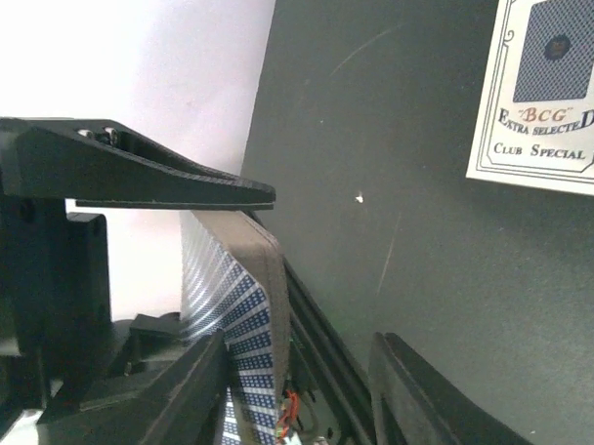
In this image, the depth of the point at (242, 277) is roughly 0.093 metres.
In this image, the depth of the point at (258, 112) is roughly 0.467 metres.
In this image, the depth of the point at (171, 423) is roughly 0.064 metres.
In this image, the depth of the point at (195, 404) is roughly 0.076 metres.
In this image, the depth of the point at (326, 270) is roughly 0.333 metres.
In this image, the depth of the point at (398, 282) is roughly 0.256 metres.
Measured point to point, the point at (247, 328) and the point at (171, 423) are 0.032 metres apart.
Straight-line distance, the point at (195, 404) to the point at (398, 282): 0.200 metres.
